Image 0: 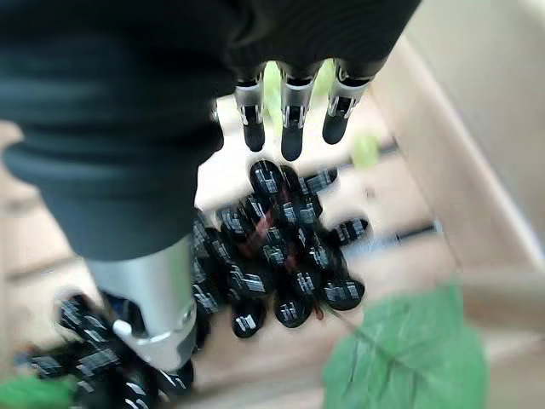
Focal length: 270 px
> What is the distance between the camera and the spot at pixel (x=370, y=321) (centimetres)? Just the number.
21
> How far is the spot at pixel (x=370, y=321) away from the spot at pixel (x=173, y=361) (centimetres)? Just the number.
15
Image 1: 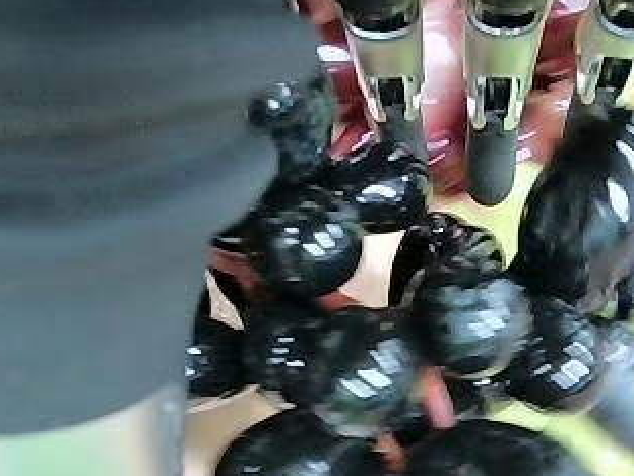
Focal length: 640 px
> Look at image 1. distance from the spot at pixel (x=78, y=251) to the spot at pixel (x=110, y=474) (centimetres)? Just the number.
2
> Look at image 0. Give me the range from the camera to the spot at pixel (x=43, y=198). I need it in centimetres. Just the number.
7
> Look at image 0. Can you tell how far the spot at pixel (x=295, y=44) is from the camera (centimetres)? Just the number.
6
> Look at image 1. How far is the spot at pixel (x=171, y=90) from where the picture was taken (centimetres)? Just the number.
4
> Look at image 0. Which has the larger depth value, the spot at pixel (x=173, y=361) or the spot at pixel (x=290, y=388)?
spot at pixel (x=290, y=388)
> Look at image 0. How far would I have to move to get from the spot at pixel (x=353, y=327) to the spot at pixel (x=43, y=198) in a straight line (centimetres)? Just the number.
23
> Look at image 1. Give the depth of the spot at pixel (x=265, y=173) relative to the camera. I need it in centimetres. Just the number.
5
